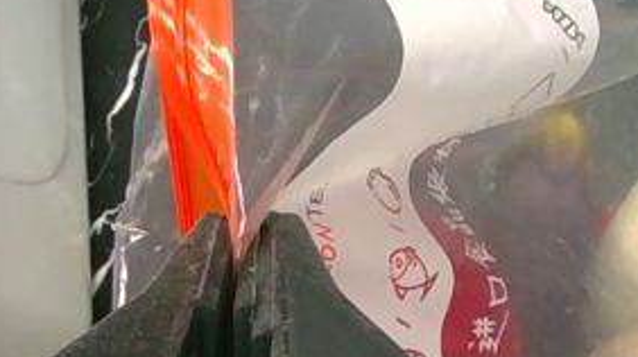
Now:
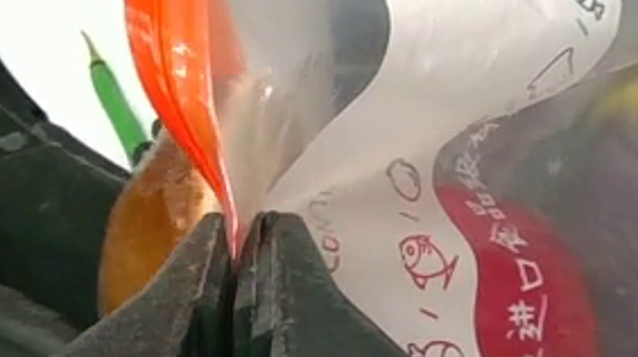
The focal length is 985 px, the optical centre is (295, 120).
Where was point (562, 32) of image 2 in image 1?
moved
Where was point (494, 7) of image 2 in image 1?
moved
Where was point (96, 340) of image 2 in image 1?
on the gripper
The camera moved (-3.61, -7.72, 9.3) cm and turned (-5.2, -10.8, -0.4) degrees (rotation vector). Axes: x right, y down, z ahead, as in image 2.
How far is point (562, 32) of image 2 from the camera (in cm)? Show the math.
Match in image 1: it moved, so can't triangulate
Depth ≈ 19.5 cm
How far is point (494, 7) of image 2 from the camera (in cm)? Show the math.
Match in image 1: it moved, so can't triangulate
Depth ≈ 18.5 cm
